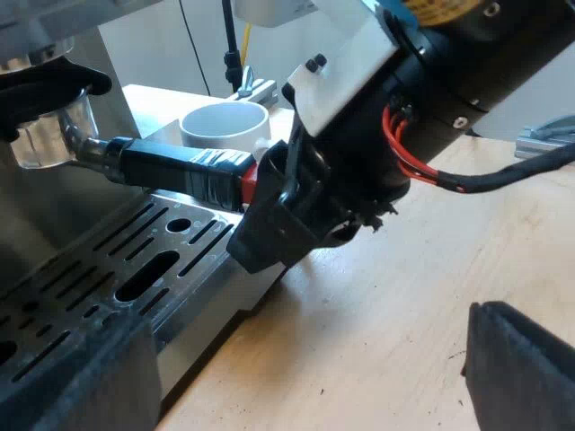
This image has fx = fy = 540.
1. Is the white mug @ (225, 126) less than 49 inches away from where the picture was taken? Answer in JSON.
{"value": true}
2. What's nearer the camera in this picture, the slotted steel drip tray @ (108, 269) or the metal holder @ (49, 135)? Answer in JSON.
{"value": "metal holder"}
3. I'm wondering how far the spot at pixel (499, 376) is from the white mug @ (225, 126). I need it in inches. Answer in JSON.
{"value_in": 17.9}
4. Find the distance between the spot at pixel (499, 376) and the camera. I need it in inches. Answer in JSON.
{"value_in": 4.0}
5. Of the spot at pixel (263, 359) and the spot at pixel (125, 68), which lies nearer to the camera? Answer in JSON.
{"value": "spot at pixel (263, 359)"}
6. Depth to the spot at pixel (365, 412), please. I need it in inches. Answer in JSON.
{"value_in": 13.2}
7. Along the viewing direction, how far away is the spot at pixel (480, 320), in inches? Answer in JSON.
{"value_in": 4.4}
